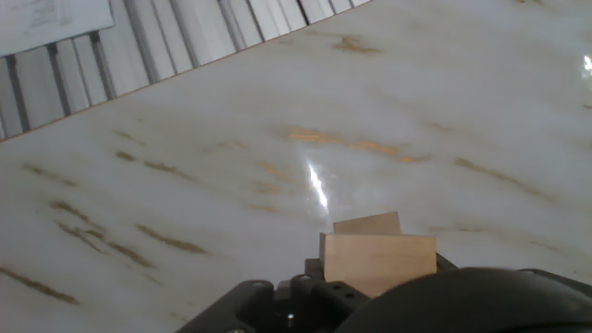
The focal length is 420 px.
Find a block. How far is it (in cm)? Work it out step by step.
Pixel: (379, 225)
Edge pixels: (334, 223), (399, 223)
Span in pixels = 399 - 334 = 65 px
True span ~ 4.7 cm
Depth = focal length * true span / span in pixels = 420 * 4.7 / 65 = 30.4 cm
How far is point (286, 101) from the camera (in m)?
0.384
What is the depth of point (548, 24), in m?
0.374
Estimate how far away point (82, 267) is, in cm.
37.4
